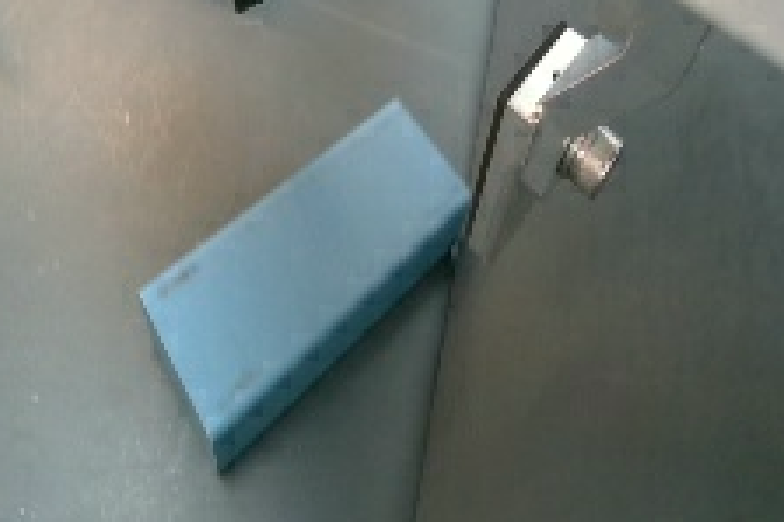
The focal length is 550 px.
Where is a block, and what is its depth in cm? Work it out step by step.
Location: (257, 313)
Edges: (179, 382), (449, 171)
Apparent size = sqrt((449 - 179)^2 + (382 - 171)^2) = 343 px
Real size ≈ 9.8 cm
Distance = focal length * real size / apparent size = 550 * 9.8 / 343 = 15.7 cm
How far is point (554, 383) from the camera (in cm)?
14.1
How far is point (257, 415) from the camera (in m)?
0.15
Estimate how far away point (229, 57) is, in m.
0.23
